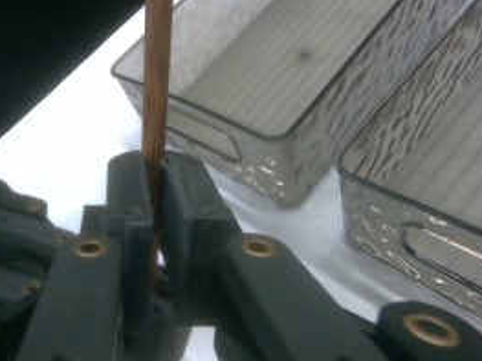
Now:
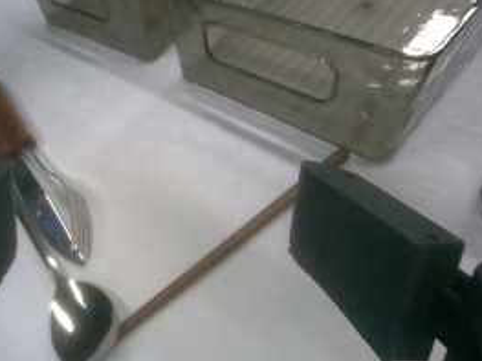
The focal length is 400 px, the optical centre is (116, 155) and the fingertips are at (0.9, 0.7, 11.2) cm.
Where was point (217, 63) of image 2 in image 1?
[417, 257]
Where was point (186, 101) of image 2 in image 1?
[356, 280]
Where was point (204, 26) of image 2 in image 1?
[404, 226]
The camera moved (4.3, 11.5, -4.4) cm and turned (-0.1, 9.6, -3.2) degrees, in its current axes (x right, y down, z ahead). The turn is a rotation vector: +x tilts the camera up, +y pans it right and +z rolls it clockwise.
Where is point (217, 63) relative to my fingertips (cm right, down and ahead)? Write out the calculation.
In image 1: (417, 257)
Lens distortion: small
Corrected for the turn = (417, 257) rotated by (0.1, -9.6, 3.2) degrees = (318, 259)
Parallax in y = 259 − 63 = 196 px
Pixels from centre = 259 − 155 = 104 px
Depth = (focal length × move down − pixels from centre × move ahead) / parallax = (400 × 11.5 − 104 × (-4.4)) / 196 = (4600 − (-457.6)) / 196 = 5057.6 / 196 = 25.8 cm
Right of the camera = (x − centre x) × depth / focal length = (217 − 116) × 25.8 / 400 = 6.5 cm
Down from the camera = (y − centre y) × depth / focal length = (63 − 155) × 25.8 / 400 = -5.9 cm
From the fingertips = (right, down, depth) − fingertips = (6.5, -5.9, 25.8) − (0.9, 0.7, 11.2) = (5.6, -6.6, 14.6) cm
Between the fingers? no
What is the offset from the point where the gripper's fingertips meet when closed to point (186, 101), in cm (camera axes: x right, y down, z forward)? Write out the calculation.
In image 1: (356, 280)
Lens distortion: small
Corrected for the turn = (356, 280) rotated by (0.1, -9.6, 3.2) degrees = (266, 280)
Parallax in y = 280 − 101 = 179 px
Pixels from centre = 280 − 155 = 125 px
Depth = (focal length × move down − pixels from centre × move ahead) / parallax = (400 × 11.5 − 125 × (-4.4)) / 179 = (4600 − (-550)) / 179 = 5150 / 179 = 28.8 cm
Right of the camera = (x − centre x) × depth / focal length = (186 − 116) × 28.8 / 400 = 5.0 cm
Down from the camera = (y − centre y) × depth / focal length = (101 − 155) × 28.8 / 400 = -3.9 cm
From the fingertips = (right, down, depth) − fingertips = (5.0, -3.9, 28.8) − (0.9, 0.7, 11.2) = (4.1, -4.6, 17.6) cm
Between the fingers? no
